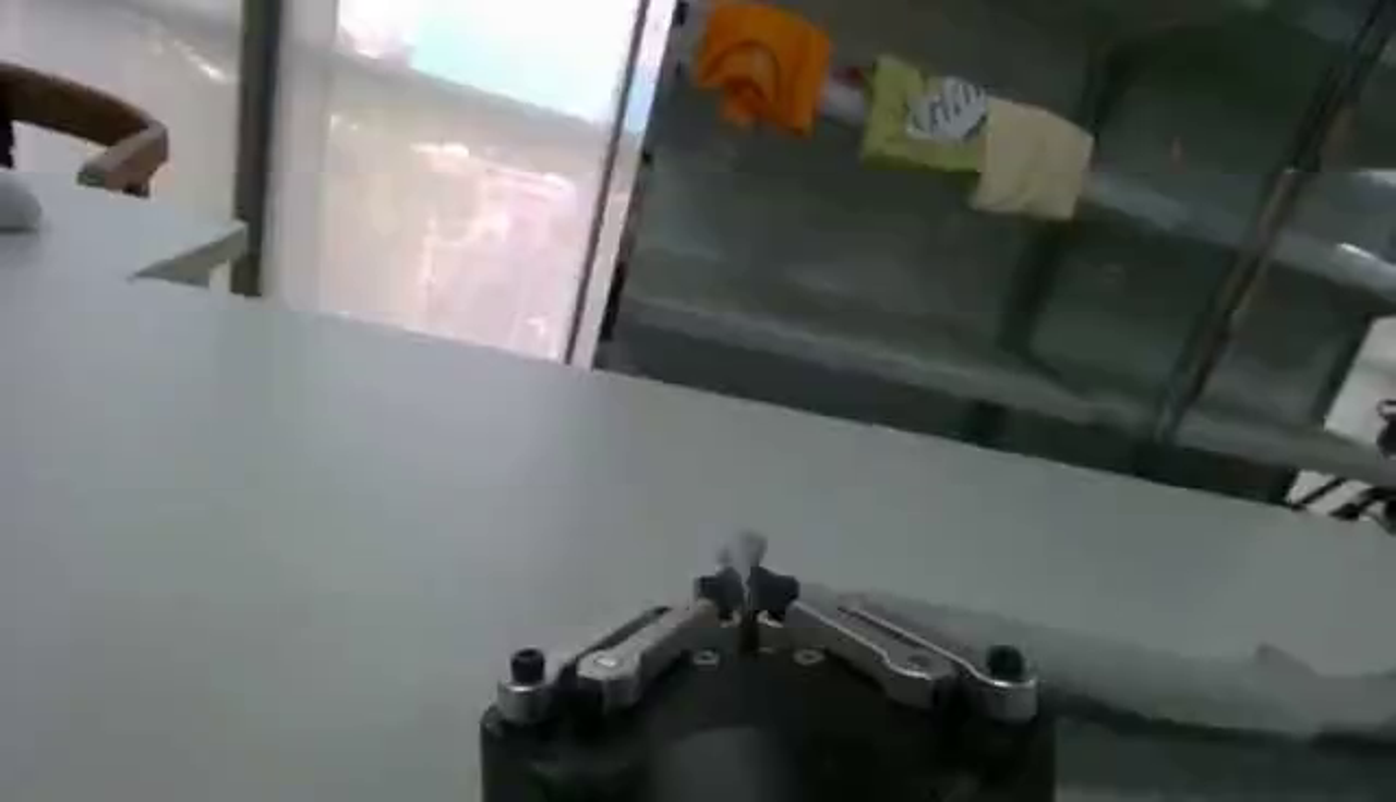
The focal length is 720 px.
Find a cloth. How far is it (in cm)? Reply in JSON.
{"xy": [764, 51], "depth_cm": 96.5}
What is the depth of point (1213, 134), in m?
1.250
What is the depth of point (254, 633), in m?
0.227
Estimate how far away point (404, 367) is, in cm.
45.3
